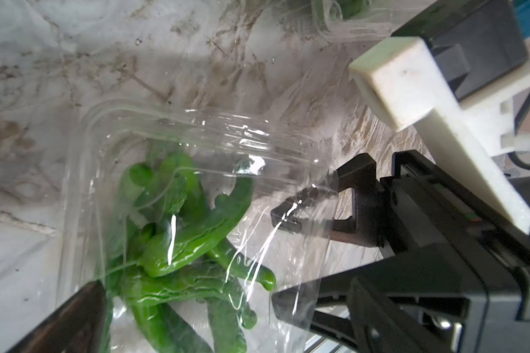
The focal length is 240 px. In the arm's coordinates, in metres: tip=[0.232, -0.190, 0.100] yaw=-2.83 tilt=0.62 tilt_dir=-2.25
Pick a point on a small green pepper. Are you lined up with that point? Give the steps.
Small green pepper: pixel (169, 254)
Where the gripper would land, going straight down: (195, 248)
Gap right in the picture ~ -0.013 m
Gap up in the picture ~ -0.001 m
Picture right, in the arm's axes = (cos(yaw), sin(yaw)) = (cos(-2.83), sin(-2.83)) = (-0.952, -0.307)
Picture up, in the arm's axes = (-sin(yaw), cos(yaw)) = (0.307, -0.952)
Move = gap right * picture right + gap up * picture up = -0.013 * (-0.952, -0.307) + (-0.001) * (0.307, -0.952) = (0.012, 0.005) m
New position = tip + move = (0.232, -0.190) + (0.012, 0.005) = (0.244, -0.185) m
Length of the move = sqrt(0.012**2 + 0.005**2) = 0.013 m
Lined up (within 0.02 m)? 0.013 < 0.02, so yes
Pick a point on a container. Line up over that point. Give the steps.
Container: pixel (130, 141)
Where the gripper would land, going straight down: (195, 248)
Gap right in the picture ~ -0.019 m
Gap up in the picture ~ 0.047 m
Picture right, in the arm's axes = (cos(yaw), sin(yaw)) = (cos(-2.83), sin(-2.83)) = (-0.952, -0.307)
Picture up, in the arm's axes = (-sin(yaw), cos(yaw)) = (0.307, -0.952)
Move = gap right * picture right + gap up * picture up = -0.019 * (-0.952, -0.307) + 0.047 * (0.307, -0.952) = (0.033, -0.039) m
New position = tip + move = (0.232, -0.190) + (0.033, -0.039) = (0.265, -0.229) m
Length of the move = sqrt(0.033**2 + (-0.039)**2) = 0.051 m
Lined up to begin with (within 0.02 m)? 0.051 >= 0.02, so no
